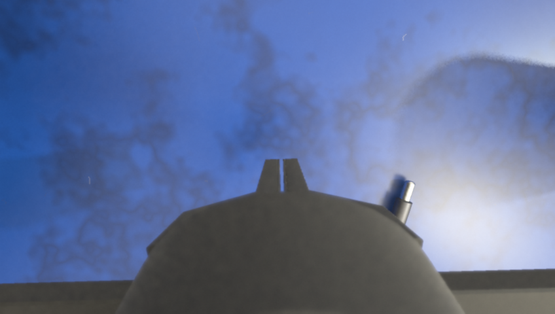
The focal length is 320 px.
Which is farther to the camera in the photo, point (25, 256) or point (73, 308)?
point (25, 256)

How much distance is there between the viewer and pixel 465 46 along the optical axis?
16.0 cm

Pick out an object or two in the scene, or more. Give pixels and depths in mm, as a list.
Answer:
- plug (404, 202): 166 mm

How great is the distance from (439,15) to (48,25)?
18.6 centimetres

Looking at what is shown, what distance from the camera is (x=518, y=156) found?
175 mm

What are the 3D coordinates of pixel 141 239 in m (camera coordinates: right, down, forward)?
(-0.073, 0.044, 0.168)

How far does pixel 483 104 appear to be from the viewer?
0.549 ft

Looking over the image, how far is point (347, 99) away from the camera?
0.161 metres

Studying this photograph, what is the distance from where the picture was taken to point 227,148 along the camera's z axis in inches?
6.35

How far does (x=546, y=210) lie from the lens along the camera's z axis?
0.183 m

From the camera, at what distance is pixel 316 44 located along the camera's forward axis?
155 millimetres

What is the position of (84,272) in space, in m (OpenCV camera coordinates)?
(-0.104, 0.062, 0.169)

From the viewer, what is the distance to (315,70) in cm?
15.7

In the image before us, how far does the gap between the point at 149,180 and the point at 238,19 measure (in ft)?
0.300

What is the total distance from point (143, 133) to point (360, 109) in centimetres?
11.0

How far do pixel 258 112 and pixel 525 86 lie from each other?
0.142m

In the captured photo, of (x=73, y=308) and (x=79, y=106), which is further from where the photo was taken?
(x=79, y=106)
